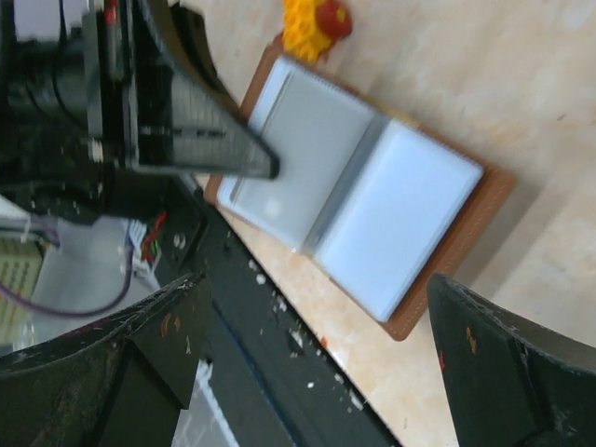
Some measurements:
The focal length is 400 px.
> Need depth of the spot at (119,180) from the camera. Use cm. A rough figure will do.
42 centimetres
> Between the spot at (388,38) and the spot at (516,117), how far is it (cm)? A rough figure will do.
11 centimetres
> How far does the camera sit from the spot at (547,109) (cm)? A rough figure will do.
20 centimetres
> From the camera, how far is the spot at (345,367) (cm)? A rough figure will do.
27 centimetres
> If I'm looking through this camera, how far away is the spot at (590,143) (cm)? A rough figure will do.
18 centimetres
